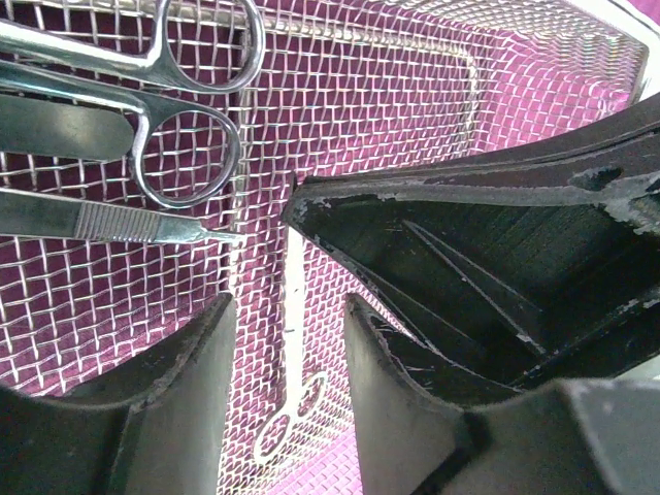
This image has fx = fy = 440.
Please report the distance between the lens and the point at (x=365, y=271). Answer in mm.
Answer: 133 mm, roughly.
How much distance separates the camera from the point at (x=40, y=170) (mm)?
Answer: I'd estimate 87 mm.
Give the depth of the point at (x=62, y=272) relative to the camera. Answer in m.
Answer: It's about 0.10 m away.
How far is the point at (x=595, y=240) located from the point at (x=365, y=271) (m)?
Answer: ~0.06 m
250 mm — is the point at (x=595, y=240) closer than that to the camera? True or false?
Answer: true
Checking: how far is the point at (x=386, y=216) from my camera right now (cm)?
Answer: It's about 12 cm away.
